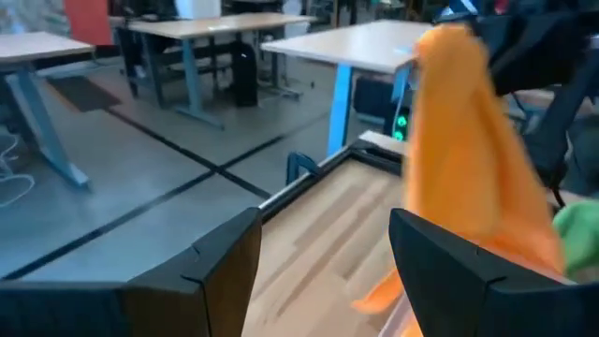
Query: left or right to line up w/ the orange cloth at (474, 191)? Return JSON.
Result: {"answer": "right"}
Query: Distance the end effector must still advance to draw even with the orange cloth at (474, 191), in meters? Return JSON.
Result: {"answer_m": 0.091}
